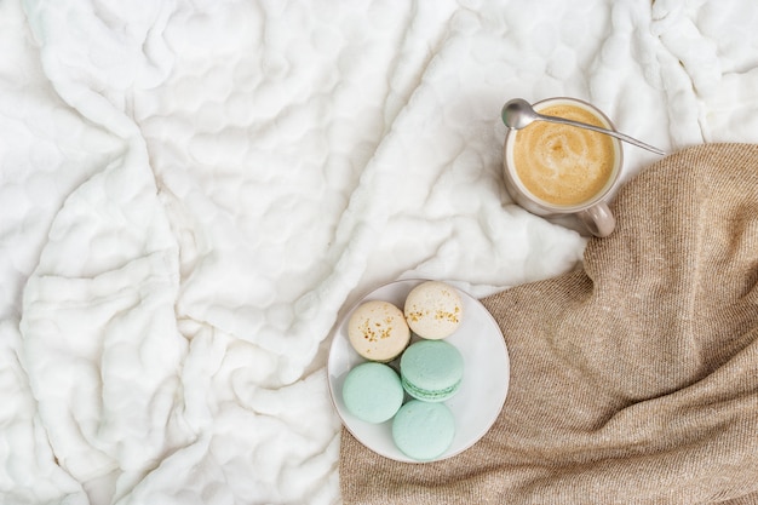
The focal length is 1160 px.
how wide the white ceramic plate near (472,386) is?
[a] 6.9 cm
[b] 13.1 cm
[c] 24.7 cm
b
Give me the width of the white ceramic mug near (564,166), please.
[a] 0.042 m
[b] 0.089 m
b
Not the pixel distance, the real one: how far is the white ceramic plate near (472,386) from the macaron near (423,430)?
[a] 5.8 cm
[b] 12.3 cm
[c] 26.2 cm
a
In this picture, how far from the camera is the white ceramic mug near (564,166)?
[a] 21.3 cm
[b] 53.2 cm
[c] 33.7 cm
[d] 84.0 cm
d
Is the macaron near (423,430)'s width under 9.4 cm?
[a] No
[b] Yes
b
